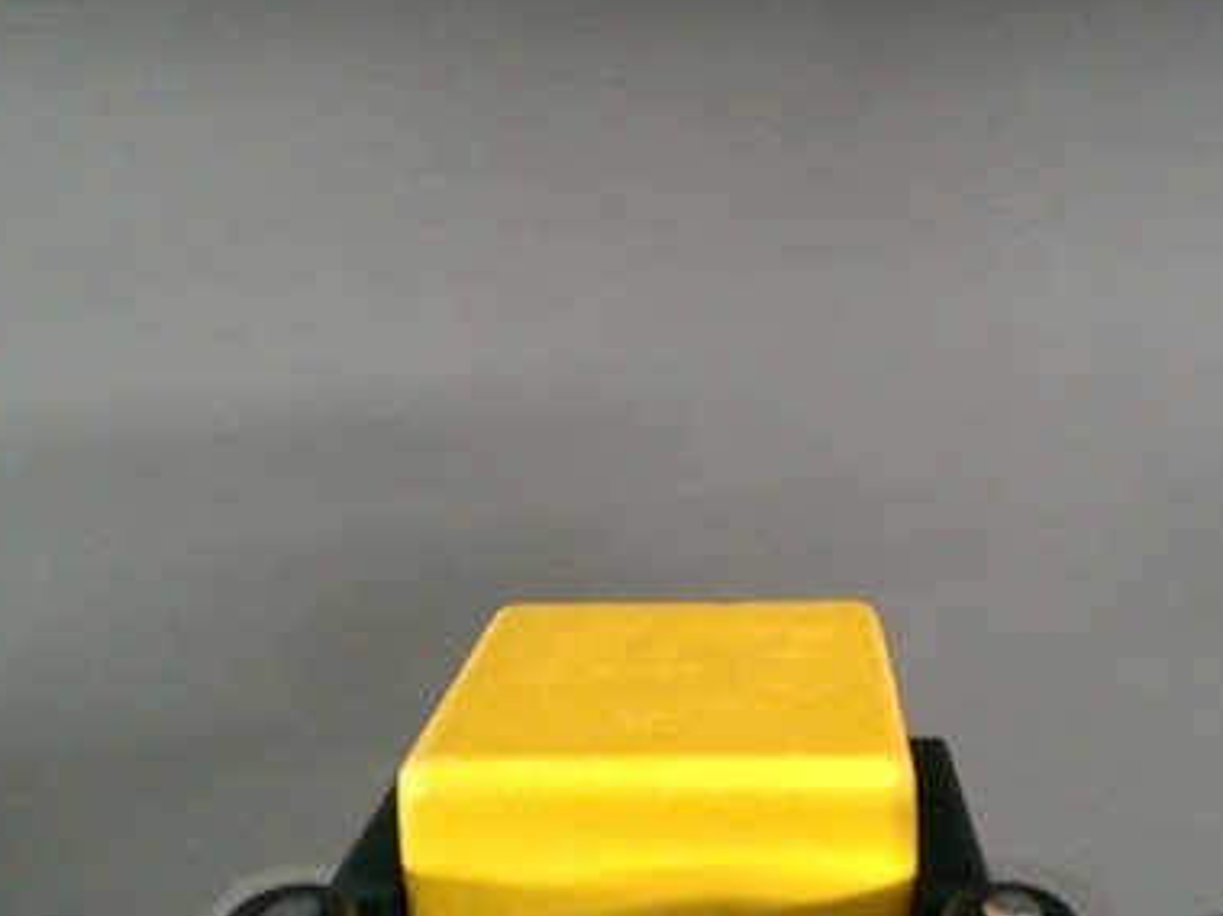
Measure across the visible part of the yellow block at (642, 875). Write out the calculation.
True span ≈ 4.7 cm
Opposite edges: (408, 875), (911, 875)
Apparent span = 911 - 408 = 503 px
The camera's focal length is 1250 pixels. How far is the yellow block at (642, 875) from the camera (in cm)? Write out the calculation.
Distance = focal length × true span / apparent span = 1250 × 4.7 / 503 = 11.7 cm
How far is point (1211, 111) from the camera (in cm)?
36.8
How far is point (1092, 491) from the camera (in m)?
0.389
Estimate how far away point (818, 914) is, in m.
0.118
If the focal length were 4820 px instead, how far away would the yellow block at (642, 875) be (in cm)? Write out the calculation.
Distance = focal length × true span / apparent span = 4820 × 4.7 / 503 = 45.0 cm
